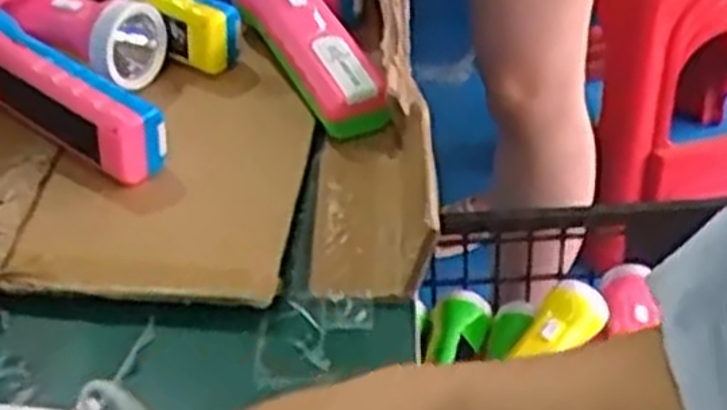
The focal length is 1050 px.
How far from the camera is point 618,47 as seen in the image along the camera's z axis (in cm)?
145.1

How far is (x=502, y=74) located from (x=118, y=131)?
0.672 meters

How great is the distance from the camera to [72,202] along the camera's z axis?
54.9cm

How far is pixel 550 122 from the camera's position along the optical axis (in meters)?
1.176

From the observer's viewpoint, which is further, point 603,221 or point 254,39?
point 603,221

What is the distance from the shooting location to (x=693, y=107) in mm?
1841

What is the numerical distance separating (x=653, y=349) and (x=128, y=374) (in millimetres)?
234

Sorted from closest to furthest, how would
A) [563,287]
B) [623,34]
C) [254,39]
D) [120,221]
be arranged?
[120,221] → [254,39] → [563,287] → [623,34]

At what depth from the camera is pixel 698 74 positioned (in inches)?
71.05

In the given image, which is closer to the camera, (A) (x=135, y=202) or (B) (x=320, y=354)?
(B) (x=320, y=354)

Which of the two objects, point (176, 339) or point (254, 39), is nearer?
point (176, 339)

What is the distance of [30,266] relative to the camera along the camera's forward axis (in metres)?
0.504

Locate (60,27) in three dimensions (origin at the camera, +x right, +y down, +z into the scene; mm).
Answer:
(-190, -111, 654)

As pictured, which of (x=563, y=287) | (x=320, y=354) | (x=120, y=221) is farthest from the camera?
(x=563, y=287)

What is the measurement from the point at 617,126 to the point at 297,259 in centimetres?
105.2

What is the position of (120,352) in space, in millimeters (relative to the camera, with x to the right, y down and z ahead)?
(-111, 67, 481)

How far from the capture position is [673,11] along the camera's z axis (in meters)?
1.388

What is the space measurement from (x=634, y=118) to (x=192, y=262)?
3.548 feet

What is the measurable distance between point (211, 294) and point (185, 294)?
1.2cm

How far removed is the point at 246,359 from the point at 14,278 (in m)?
0.121

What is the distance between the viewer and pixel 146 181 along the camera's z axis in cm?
56.6

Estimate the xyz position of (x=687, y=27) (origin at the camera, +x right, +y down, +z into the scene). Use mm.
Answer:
(437, -239, 1402)

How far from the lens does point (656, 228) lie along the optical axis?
2.991ft
